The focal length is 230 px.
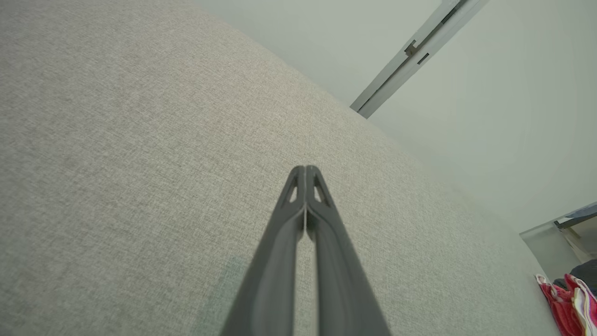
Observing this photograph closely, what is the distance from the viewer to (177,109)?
0.640ft

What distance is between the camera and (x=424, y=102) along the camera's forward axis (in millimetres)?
684

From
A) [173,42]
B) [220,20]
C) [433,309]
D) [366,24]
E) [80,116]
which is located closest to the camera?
[80,116]

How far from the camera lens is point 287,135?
0.832ft

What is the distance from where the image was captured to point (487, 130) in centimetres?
70.7

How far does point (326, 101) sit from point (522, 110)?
0.674 metres

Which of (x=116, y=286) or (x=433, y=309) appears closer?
(x=116, y=286)

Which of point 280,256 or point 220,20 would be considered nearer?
point 280,256

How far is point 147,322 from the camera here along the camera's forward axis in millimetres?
113

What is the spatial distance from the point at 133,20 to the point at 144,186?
21.0cm

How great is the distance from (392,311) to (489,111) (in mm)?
734

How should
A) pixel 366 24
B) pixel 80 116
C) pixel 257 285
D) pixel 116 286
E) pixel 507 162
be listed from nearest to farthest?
pixel 257 285
pixel 116 286
pixel 80 116
pixel 366 24
pixel 507 162

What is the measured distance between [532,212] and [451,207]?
0.864m

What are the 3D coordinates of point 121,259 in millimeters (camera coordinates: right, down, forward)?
(-99, 55, 120)

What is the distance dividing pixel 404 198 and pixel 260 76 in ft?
0.833

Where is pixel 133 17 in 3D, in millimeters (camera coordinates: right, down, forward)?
(-187, -159, 243)

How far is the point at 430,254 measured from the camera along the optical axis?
0.265m

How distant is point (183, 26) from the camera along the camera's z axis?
0.928 ft

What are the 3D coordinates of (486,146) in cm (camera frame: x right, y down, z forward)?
(61.7, -4.2, 73.9)

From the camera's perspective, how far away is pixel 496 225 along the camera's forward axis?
0.478 metres

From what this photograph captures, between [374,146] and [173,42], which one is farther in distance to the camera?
[374,146]

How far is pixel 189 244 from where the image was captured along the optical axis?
0.142m

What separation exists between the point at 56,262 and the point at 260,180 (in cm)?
13.2
